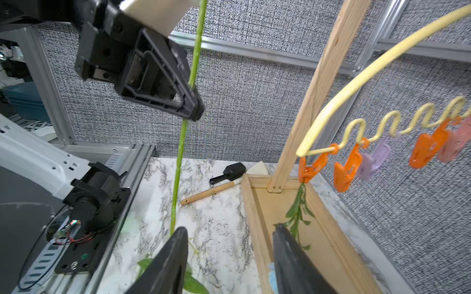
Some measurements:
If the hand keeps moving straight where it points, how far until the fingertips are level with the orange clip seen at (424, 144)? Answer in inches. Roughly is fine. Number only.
6
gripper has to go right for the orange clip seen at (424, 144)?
yes
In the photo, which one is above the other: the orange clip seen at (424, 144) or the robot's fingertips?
the orange clip seen at (424, 144)
